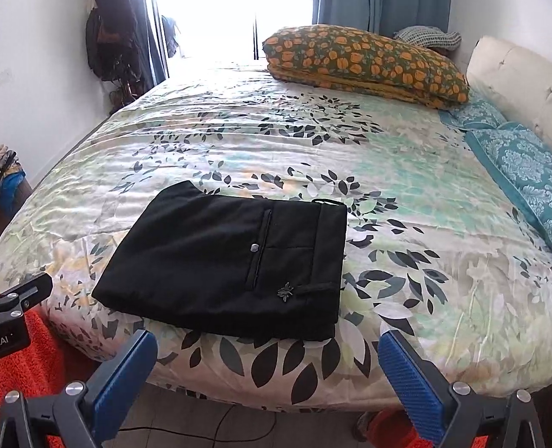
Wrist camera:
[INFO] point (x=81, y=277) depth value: 0.341m
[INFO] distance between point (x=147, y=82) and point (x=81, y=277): 2.716m
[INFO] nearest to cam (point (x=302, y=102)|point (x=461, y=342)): point (x=461, y=342)
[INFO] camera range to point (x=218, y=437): 0.511m
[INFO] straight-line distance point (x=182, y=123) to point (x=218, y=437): 0.938m
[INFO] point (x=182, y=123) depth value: 0.757m
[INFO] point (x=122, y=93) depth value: 2.156m
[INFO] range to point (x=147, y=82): 2.256m
